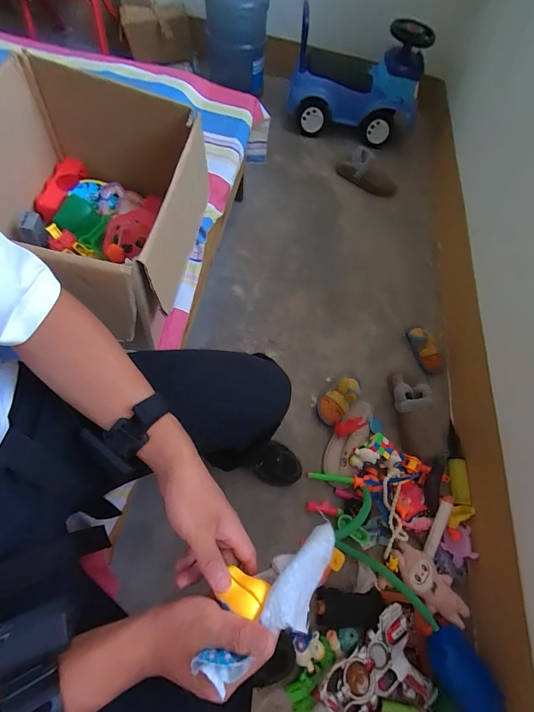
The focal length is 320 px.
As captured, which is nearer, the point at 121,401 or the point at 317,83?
the point at 121,401

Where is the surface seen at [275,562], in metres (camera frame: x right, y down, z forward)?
(0.009, 0.213, 0.318)

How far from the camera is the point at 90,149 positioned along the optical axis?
629 mm

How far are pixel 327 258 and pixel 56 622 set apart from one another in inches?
46.48

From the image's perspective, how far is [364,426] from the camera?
2.847 ft

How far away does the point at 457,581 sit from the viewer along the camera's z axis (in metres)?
0.732

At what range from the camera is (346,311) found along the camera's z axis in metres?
1.085

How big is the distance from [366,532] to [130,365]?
2.326ft

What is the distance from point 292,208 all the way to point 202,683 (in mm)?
1280

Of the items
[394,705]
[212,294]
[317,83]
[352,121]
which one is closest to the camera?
[394,705]

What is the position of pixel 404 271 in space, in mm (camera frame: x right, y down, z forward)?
(493, -300, 1120)

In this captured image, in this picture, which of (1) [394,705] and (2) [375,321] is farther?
(2) [375,321]

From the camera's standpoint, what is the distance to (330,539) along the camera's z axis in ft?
1.095

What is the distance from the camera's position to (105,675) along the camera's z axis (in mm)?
244

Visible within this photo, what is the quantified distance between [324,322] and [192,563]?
864 millimetres

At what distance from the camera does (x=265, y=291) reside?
3.588 feet

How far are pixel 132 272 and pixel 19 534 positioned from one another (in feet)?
0.992

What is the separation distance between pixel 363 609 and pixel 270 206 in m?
1.292

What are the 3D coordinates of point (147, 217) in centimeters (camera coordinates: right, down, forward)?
(-21.4, -24.9, 58.5)

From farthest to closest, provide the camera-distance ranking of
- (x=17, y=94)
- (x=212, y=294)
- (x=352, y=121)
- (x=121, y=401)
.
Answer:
(x=352, y=121) → (x=212, y=294) → (x=17, y=94) → (x=121, y=401)

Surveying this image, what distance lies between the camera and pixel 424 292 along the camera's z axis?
1080 millimetres

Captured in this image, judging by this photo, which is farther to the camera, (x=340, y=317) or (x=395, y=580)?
(x=340, y=317)

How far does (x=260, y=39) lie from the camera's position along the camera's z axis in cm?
123.4
